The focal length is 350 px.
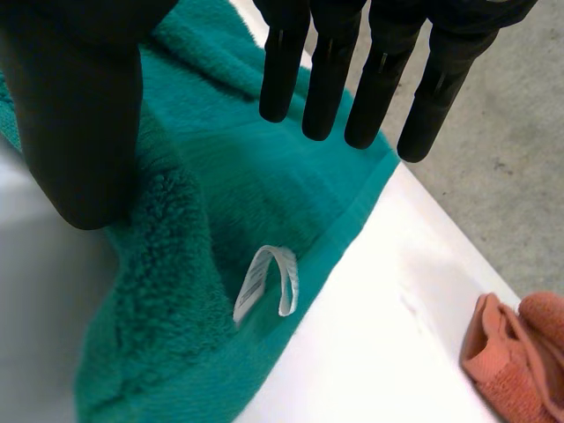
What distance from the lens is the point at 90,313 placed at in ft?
0.416

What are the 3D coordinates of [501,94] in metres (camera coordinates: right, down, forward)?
(0.324, -0.166, 0.500)

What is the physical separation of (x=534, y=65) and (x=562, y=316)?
0.358 metres

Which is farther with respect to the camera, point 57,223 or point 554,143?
point 554,143

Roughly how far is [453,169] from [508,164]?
0.074 metres

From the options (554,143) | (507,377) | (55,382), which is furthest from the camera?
(554,143)

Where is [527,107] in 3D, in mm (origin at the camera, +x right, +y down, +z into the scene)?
(352, -144, 487)

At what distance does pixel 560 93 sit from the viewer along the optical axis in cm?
46.7

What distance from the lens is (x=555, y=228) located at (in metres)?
0.491

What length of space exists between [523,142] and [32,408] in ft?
1.971

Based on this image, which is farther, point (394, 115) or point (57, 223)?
point (394, 115)

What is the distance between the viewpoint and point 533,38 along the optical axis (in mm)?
472

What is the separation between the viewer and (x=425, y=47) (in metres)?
0.541

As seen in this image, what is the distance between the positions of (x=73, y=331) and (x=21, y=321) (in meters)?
0.016

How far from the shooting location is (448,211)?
566 mm

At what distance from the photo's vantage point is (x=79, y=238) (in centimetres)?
13.9

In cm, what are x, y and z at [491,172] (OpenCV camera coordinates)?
(32.2, -5.5, 52.3)

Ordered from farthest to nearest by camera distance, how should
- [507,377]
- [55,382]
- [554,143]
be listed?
[554,143] > [507,377] > [55,382]

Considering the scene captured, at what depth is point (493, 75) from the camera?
0.502 m

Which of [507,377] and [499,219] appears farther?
[499,219]

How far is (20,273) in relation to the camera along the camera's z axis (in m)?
0.120

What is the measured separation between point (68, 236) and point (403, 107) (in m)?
0.553

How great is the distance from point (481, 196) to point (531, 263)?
0.119 meters
